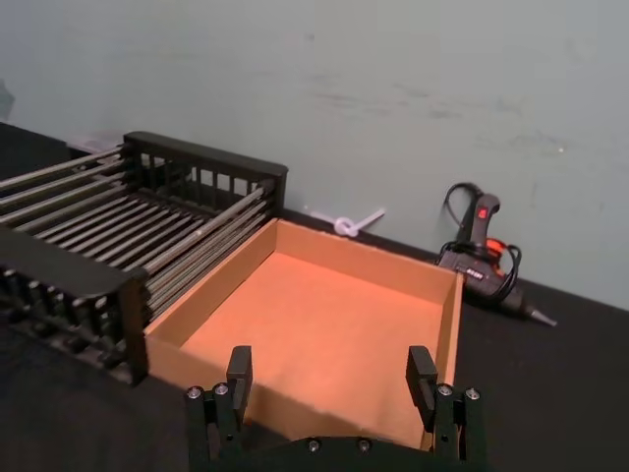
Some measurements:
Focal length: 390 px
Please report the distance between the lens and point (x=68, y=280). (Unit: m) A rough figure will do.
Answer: Its depth is about 0.22m.
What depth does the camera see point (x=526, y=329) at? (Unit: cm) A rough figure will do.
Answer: Approximately 37cm.
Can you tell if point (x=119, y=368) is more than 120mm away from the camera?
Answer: Yep.
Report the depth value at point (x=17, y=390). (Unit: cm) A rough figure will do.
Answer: Estimated at 25cm.
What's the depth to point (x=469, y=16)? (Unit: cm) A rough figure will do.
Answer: Approximately 36cm.
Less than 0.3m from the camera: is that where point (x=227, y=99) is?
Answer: Nope.
